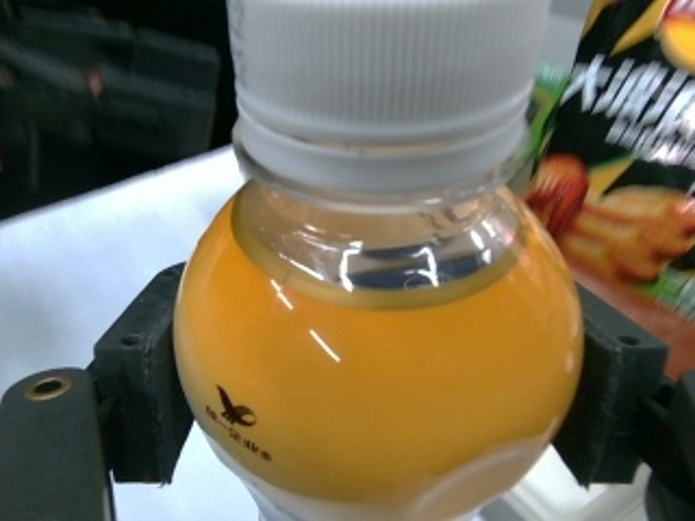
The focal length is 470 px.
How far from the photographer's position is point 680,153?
0.211 metres

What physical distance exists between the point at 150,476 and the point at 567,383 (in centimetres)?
6.4

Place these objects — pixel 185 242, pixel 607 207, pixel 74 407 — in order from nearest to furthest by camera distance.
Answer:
pixel 74 407 → pixel 607 207 → pixel 185 242

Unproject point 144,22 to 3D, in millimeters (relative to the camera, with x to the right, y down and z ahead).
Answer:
(-459, -537, 1031)

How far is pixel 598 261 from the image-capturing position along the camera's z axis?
9.32 inches

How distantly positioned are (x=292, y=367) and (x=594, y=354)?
0.155 ft

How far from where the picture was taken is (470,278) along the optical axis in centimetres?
6.2

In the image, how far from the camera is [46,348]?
26.1 cm

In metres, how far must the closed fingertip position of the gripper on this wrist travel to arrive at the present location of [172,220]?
0.276

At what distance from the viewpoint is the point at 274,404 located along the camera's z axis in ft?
0.194

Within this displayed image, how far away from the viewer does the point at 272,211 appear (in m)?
0.065

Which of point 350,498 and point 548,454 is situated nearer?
point 350,498

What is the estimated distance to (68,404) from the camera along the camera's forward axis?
0.196 feet

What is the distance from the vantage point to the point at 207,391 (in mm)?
64

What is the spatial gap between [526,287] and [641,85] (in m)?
0.209

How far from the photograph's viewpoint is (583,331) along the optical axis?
7.7 centimetres

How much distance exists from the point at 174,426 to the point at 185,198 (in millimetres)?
325

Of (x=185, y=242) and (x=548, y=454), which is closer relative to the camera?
(x=548, y=454)

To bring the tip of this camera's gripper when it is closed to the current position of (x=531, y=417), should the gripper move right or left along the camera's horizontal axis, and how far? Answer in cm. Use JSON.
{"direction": "right", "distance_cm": 2.3}

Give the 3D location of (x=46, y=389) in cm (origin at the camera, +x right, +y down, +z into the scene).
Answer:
(-4.3, 1.9, 6.4)

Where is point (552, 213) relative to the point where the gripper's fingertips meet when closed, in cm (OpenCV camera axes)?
(10.4, -3.0, 13.8)

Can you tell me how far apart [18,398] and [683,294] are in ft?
0.807

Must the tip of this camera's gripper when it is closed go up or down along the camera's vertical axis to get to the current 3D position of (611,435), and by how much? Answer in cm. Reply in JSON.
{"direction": "down", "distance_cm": 2.0}

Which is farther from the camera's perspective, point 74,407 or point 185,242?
point 185,242

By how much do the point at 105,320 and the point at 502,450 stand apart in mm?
273

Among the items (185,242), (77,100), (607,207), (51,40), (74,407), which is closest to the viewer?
(74,407)

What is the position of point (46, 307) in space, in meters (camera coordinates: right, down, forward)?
(-0.190, 0.030, 0.285)
